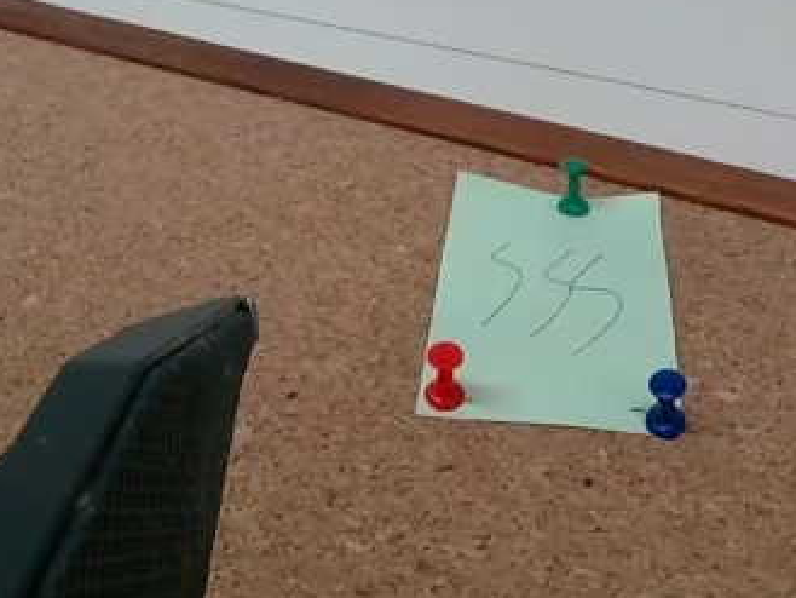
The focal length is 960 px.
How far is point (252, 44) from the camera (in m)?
0.329
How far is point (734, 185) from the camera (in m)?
0.242
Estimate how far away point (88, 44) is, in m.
0.292
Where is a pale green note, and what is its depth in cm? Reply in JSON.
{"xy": [552, 301], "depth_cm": 20.5}
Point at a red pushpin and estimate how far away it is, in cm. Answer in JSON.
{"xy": [446, 395], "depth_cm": 18.2}
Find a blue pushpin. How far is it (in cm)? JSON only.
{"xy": [666, 420], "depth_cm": 17.7}
